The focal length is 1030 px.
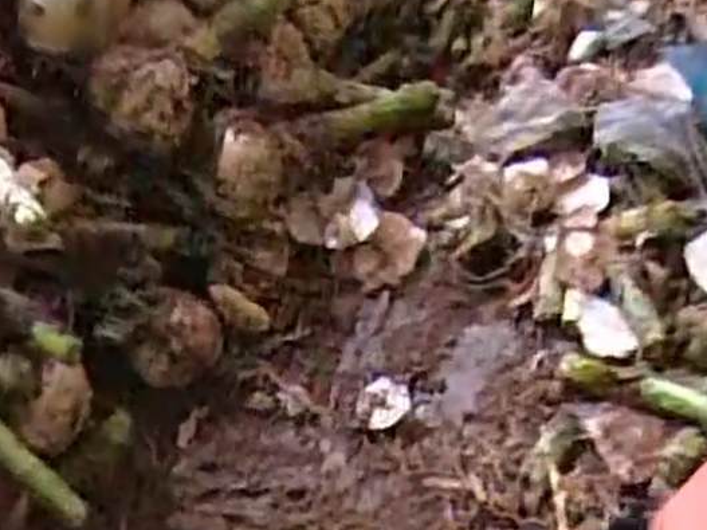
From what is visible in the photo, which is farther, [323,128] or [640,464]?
[323,128]

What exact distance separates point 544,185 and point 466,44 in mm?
161

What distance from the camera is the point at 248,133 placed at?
60.1 centimetres

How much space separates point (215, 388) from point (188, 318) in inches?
1.67

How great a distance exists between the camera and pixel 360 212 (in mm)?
642

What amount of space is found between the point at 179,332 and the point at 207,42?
17.0cm

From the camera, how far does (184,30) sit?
594mm

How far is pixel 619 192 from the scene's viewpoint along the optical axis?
61.4cm

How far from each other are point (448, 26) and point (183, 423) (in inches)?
13.58

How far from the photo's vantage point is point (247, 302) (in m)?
0.602

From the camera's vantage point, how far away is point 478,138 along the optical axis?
2.165ft

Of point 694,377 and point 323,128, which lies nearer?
point 694,377

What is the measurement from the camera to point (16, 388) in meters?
0.501

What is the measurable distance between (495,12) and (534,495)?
13.99 inches

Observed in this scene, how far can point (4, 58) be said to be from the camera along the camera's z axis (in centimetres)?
54.2

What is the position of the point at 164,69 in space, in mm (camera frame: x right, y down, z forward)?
(-105, -108, 570)

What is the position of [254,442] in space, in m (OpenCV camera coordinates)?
(-0.056, 0.101, 0.581)

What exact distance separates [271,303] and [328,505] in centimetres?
12.6

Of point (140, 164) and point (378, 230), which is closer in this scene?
point (140, 164)

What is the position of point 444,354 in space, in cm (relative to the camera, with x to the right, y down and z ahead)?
(5.4, 5.3, 60.4)

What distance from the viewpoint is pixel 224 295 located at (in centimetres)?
59.8
